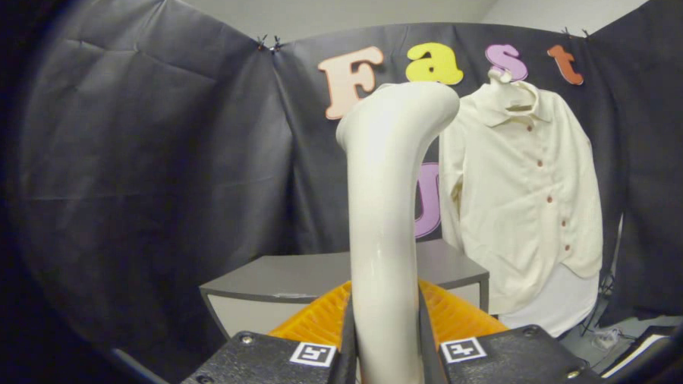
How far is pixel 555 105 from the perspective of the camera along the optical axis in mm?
446

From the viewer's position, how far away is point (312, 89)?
913mm

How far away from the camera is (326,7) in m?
1.786

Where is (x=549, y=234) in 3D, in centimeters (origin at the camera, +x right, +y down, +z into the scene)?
(45.9, 12.5, 40.8)

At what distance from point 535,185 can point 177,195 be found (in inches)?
33.64

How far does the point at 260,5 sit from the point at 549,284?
288.3 cm

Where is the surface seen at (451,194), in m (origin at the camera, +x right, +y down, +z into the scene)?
(0.223, 0.009, 0.474)

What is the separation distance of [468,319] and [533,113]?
60.4 centimetres

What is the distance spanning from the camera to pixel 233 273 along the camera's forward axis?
49.2cm

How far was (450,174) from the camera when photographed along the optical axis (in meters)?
0.477

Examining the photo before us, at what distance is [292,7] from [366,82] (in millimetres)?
1854

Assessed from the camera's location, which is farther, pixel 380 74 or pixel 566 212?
pixel 380 74

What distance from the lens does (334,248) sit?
35.68 inches

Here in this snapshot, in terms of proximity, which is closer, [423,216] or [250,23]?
[423,216]

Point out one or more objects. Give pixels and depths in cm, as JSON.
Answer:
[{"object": "cream-white garment steamer", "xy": [385, 225], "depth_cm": 11.8}, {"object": "grey table", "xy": [300, 272], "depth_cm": 49.1}, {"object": "cream button-up shirt", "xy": [524, 196], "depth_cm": 43.5}]

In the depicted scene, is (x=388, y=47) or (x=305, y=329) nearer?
(x=305, y=329)

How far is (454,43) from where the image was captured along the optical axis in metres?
0.811

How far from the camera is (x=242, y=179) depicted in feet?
2.337
